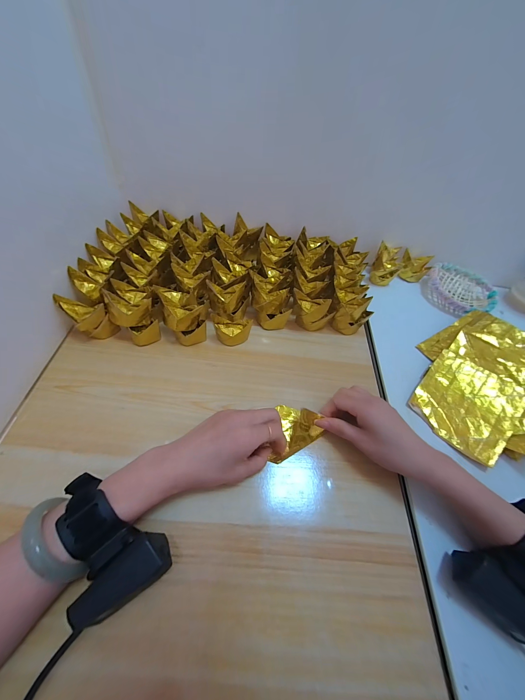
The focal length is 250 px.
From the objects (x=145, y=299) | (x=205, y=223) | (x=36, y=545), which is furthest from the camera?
(x=205, y=223)

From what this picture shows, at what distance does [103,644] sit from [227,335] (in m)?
0.31

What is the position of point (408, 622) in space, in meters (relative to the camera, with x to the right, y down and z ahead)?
(0.130, 0.243, 0.220)

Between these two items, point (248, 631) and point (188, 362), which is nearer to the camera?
point (248, 631)

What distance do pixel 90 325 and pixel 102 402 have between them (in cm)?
10.8

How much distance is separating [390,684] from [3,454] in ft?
1.36

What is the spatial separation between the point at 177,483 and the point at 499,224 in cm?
74.7

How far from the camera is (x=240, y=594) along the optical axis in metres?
0.22

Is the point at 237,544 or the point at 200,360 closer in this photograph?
the point at 237,544

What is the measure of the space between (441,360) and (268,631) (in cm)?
38.1

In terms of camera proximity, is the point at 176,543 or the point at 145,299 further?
the point at 145,299

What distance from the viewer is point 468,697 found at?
0.638 feet

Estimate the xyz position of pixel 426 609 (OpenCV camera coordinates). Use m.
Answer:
(0.150, 0.238, 0.226)

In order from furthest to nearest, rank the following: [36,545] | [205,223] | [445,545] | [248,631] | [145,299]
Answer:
[205,223] > [145,299] > [445,545] > [248,631] > [36,545]

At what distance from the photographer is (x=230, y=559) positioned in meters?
0.23

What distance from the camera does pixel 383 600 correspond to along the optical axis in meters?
0.23

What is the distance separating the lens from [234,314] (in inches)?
15.28

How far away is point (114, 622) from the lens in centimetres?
20.0

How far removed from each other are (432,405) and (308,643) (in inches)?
11.31

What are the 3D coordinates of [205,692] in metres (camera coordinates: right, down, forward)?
(-0.043, 0.256, 0.184)

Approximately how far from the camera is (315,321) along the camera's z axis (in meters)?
0.40

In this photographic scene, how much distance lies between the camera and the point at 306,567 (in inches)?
9.15

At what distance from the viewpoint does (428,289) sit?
495 millimetres
